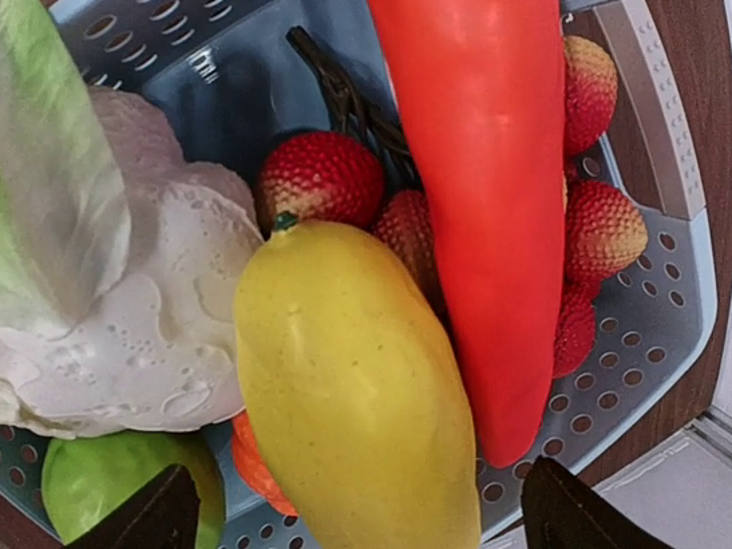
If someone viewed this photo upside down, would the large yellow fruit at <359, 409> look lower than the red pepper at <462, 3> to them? no
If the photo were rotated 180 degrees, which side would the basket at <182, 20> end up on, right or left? right
